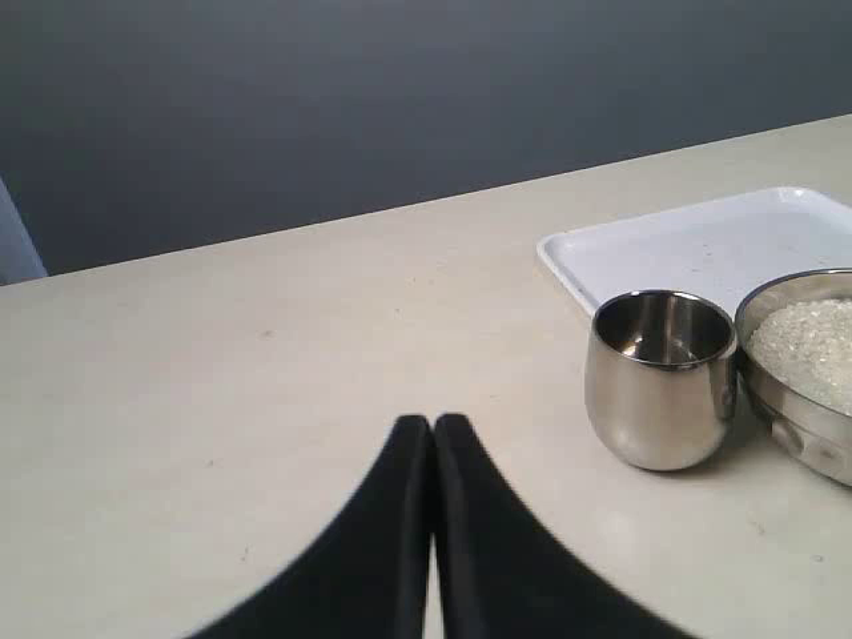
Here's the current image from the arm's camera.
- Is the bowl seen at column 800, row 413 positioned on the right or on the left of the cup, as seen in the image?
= right
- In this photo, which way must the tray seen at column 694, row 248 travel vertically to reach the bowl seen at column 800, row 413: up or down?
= down
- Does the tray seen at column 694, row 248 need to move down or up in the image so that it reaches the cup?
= down
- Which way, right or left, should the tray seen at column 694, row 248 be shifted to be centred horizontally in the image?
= left
